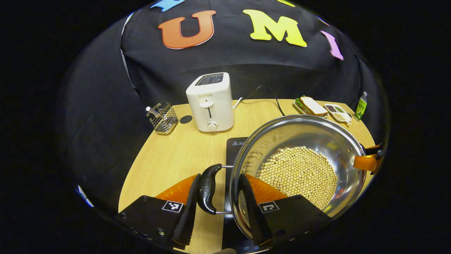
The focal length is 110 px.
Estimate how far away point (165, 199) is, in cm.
6.9
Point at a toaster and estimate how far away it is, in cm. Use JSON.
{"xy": [209, 91], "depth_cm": 23.6}
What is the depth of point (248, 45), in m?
0.36
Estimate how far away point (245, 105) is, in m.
0.45
